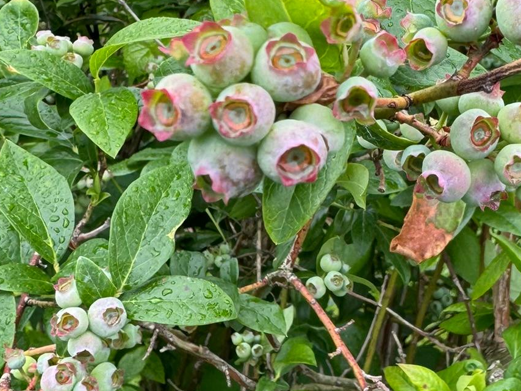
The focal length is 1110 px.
**Question:** How wide is the unripe blueberry at 215,53 from the gripper's point of view? (Unit: inches) Leave out the unit.
**Answer:** 0.6

**Question:** Camera distance of the unripe blueberry at 215,53? (Unit: inches) Leave out the unit.
**Answer:** 7.6

